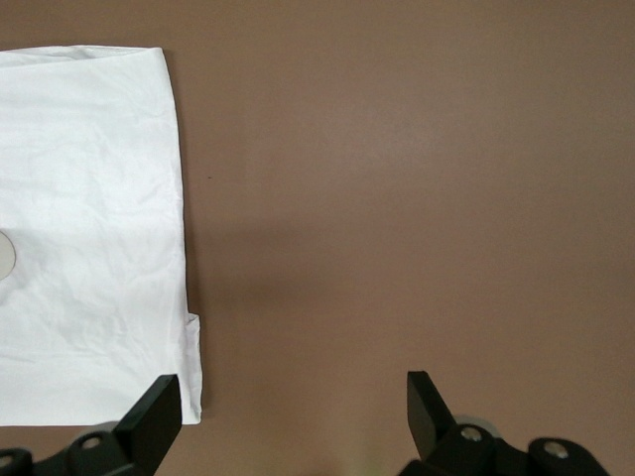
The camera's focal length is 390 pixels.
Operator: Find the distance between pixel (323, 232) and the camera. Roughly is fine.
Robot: 61 cm
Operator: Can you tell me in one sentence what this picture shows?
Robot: A folded white cloth with a pale round object on it, cut off at the left edge, lies on a plain brown surface, with two black gripper fingers at the bottom.
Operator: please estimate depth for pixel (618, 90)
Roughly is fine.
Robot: 57 cm
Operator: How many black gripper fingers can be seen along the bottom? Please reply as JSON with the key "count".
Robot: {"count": 2}
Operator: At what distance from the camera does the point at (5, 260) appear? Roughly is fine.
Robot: 58 cm
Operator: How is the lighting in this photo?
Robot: The lighting is soft and fairly dim, with a faint sheen on the brown surface.
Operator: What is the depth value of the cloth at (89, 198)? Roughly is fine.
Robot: 59 cm
